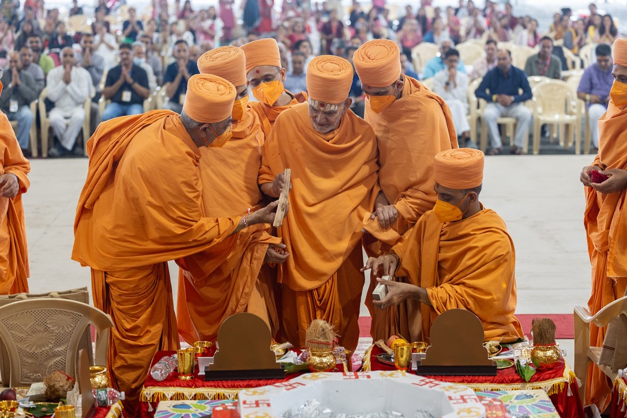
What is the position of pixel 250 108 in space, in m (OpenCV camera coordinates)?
(-0.37, -0.59, 4.98)

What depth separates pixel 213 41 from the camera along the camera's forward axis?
17.6 meters

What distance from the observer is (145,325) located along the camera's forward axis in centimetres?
449

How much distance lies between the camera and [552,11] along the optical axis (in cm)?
2318

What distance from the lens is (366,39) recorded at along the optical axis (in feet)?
53.1

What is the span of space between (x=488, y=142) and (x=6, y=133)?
9.34 m

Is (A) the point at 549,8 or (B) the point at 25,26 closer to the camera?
(B) the point at 25,26

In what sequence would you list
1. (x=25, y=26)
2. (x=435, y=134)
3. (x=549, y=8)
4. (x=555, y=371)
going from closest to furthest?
(x=555, y=371) < (x=435, y=134) < (x=25, y=26) < (x=549, y=8)

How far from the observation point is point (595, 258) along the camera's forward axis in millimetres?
4836

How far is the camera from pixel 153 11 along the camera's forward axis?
19955mm

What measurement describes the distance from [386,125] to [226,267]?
3.87 feet

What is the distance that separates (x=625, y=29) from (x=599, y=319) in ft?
63.2

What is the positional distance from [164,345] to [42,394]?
914 millimetres

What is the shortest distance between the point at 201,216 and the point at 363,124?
1055 mm

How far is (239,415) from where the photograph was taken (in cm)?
335

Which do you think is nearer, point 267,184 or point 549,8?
point 267,184

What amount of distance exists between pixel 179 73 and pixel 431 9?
8.88 meters

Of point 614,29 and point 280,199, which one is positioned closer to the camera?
point 280,199

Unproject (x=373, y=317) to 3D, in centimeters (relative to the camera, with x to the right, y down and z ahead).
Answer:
(34, 62, 485)

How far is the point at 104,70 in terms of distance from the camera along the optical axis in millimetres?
14736

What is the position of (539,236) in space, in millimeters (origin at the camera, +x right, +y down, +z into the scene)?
(2276, 279, 8580)

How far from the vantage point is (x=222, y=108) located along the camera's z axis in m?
4.24

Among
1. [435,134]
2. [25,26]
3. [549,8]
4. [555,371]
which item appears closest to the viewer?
[555,371]
